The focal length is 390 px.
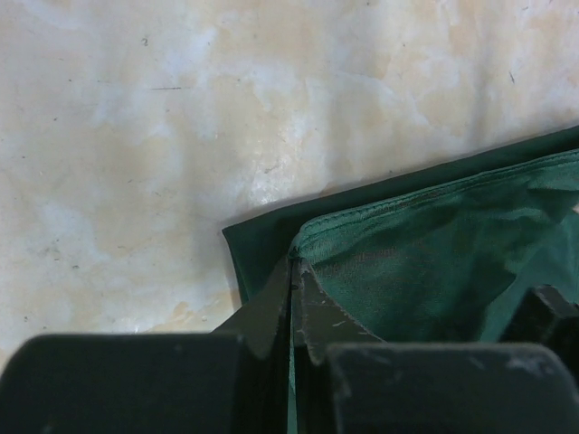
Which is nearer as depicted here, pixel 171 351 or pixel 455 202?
pixel 171 351

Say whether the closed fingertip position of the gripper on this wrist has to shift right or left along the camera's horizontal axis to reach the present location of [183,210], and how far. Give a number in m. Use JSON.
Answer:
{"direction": "left", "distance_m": 0.042}

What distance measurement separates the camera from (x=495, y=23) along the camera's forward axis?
19.0cm

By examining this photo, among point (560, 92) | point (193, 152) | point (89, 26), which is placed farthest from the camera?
point (560, 92)

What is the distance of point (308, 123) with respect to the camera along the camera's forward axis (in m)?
0.161

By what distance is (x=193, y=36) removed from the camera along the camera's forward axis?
134 millimetres

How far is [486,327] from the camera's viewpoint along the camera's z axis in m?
0.235

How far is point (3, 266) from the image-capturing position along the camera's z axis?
127mm

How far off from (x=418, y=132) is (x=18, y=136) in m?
0.160

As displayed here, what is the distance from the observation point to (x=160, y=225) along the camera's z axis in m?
0.146

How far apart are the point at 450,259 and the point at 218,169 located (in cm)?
13.6

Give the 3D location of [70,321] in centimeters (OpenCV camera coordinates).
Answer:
(-7.9, 3.8, 14.0)

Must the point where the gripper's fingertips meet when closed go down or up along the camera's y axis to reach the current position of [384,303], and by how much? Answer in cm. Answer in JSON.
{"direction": "down", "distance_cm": 2.5}

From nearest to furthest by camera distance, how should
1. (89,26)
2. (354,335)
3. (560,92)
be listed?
1. (354,335)
2. (89,26)
3. (560,92)

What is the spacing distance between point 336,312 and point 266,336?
2.2 centimetres

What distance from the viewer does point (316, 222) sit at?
0.165 meters

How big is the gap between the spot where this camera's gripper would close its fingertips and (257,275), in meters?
0.021

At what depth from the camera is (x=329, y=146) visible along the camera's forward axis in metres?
0.168

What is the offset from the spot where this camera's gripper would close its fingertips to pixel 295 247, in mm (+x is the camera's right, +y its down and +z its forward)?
(1, -7, 13)

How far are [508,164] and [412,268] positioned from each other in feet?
0.263

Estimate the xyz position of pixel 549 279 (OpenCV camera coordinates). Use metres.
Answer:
(0.170, 0.041, 0.251)

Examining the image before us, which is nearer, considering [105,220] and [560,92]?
[105,220]

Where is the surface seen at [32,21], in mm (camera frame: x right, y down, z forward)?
(-76, -58, 115)

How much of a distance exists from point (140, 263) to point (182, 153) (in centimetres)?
4.4

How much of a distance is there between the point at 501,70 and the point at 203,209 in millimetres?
167

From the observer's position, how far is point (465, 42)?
18.5 centimetres
